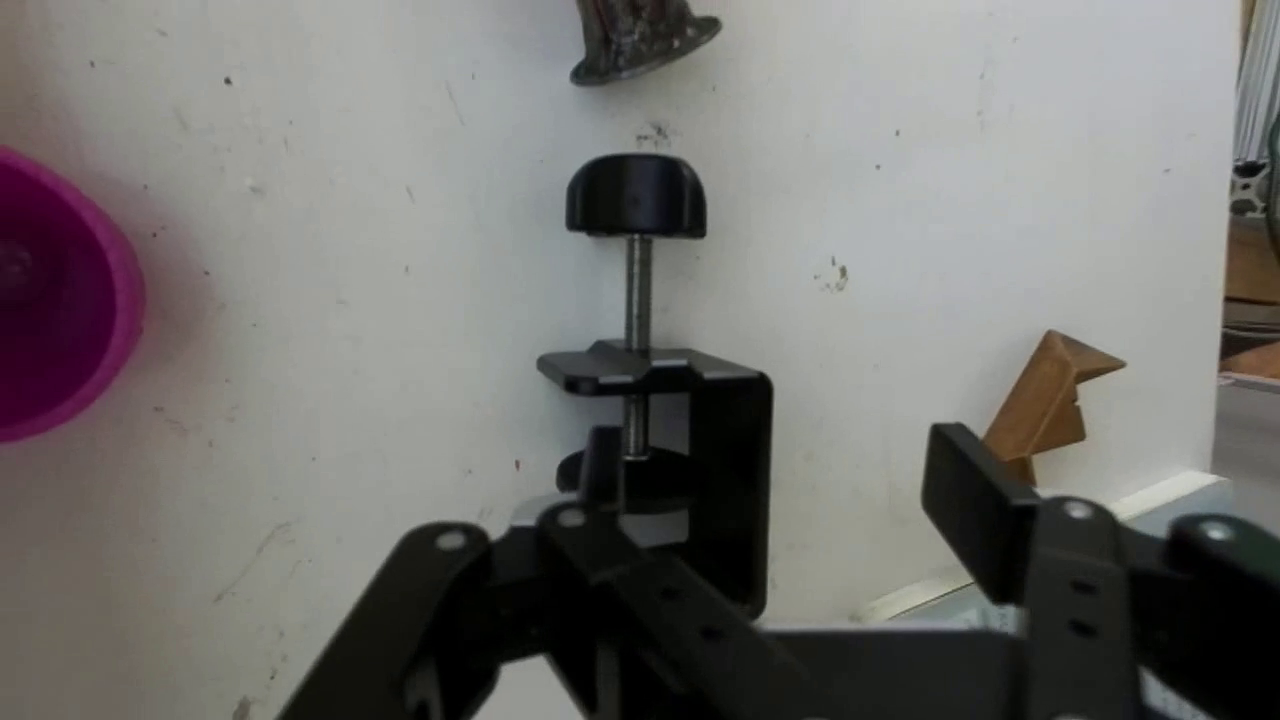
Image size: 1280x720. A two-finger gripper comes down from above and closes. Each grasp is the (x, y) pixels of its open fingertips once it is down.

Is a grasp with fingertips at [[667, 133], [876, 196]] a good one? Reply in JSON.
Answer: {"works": false, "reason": "finger_hits_object"}

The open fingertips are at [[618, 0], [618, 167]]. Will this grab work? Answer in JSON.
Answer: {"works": false, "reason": "finger_hits_object"}

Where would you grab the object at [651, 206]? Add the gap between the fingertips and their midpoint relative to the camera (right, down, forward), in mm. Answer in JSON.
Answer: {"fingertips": [[625, 275], [628, 120]], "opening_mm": 43, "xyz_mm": [-5, -47, 208]}

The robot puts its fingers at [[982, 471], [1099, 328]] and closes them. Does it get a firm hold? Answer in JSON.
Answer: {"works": true}

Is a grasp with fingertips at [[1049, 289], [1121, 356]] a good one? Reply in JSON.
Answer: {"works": false, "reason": "slips"}

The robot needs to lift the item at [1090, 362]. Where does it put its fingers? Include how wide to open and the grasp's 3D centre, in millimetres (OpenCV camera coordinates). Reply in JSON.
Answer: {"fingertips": [[972, 495], [1101, 299]], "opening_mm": 88, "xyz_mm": [144, 11, 271]}

